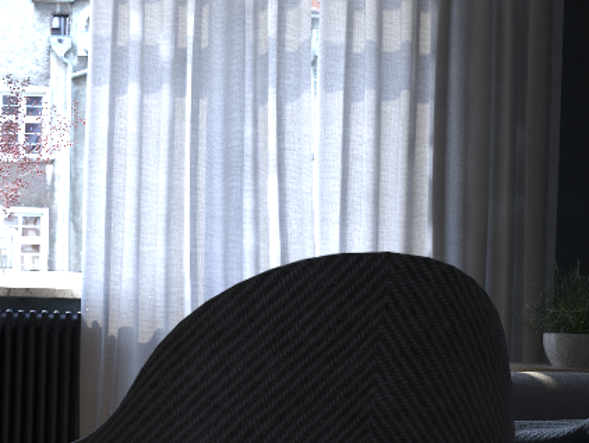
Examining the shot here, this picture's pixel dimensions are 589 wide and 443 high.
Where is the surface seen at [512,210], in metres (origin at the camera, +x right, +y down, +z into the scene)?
(0.83, -0.04, 4.84)

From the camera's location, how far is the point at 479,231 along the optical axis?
483cm

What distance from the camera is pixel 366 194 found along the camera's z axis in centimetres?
485

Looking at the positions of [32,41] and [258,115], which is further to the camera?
[32,41]

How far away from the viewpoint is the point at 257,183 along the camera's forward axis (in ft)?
15.6

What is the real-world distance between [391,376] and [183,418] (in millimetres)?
227

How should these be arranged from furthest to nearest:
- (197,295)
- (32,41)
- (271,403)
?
(32,41) → (197,295) → (271,403)

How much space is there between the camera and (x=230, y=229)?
4.73 metres

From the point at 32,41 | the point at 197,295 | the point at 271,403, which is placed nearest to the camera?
the point at 271,403

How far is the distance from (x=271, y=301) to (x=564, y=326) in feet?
9.79

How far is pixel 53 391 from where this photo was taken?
469 cm

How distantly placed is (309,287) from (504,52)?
3766mm

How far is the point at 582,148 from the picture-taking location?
16.8 ft

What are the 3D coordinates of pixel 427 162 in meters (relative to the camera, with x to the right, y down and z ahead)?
(0.51, -0.22, 4.84)

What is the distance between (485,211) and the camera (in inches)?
190

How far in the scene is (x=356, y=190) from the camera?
4.80 meters

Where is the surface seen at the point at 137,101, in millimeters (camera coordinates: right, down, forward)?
(-608, -463, 4791)

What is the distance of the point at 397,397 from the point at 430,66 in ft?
12.1

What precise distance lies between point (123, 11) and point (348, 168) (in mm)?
1048

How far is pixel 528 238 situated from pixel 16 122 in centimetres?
202

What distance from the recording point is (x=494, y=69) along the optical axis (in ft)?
16.2

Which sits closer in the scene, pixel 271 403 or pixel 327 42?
pixel 271 403

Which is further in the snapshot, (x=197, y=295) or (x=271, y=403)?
(x=197, y=295)
